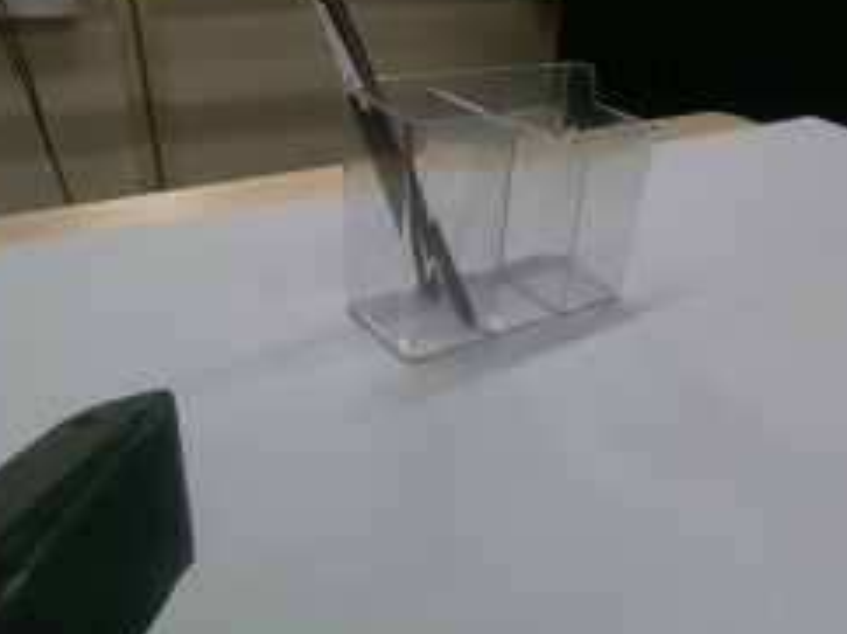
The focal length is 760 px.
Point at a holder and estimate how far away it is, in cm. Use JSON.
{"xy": [498, 166], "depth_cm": 28.8}
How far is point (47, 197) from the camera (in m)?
1.351
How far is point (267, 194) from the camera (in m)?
0.518
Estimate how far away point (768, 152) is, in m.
0.603
